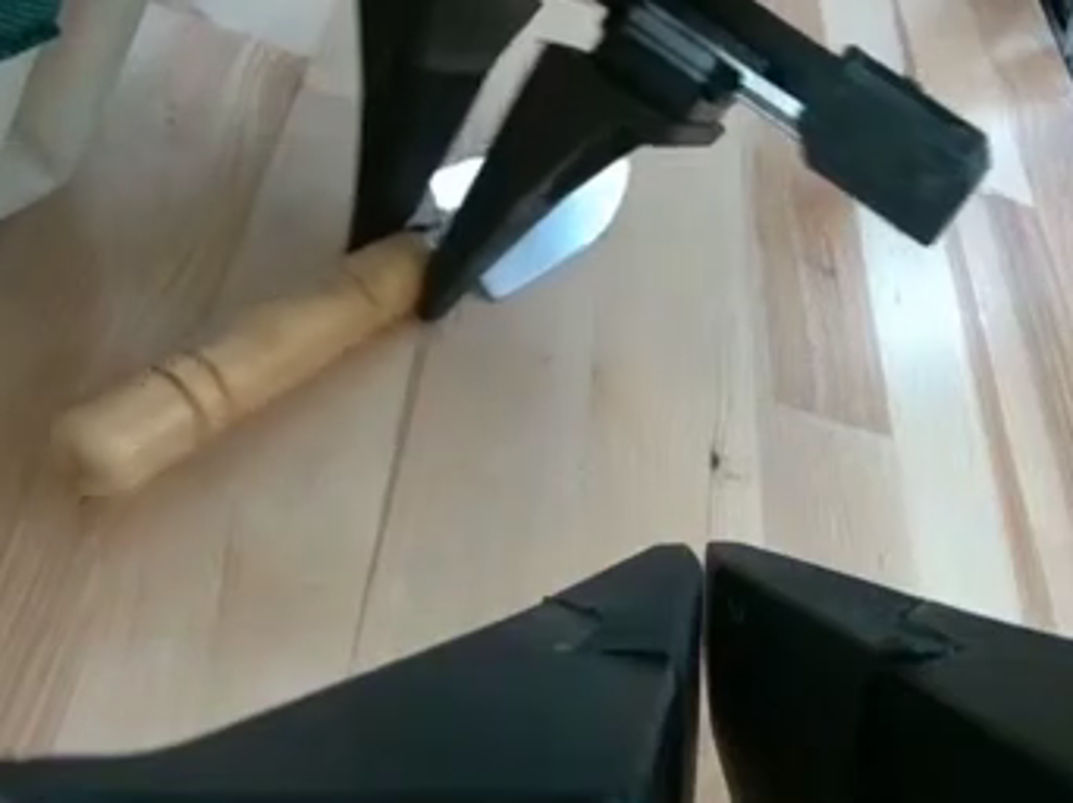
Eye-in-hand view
The depth of the wooden handle at column 133, row 434 is 7.2 inches.
The breadth of the wooden handle at column 133, row 434 is about 0.6 inches.
The estimated length of the wooden handle at column 133, row 434 is 3.3 inches.
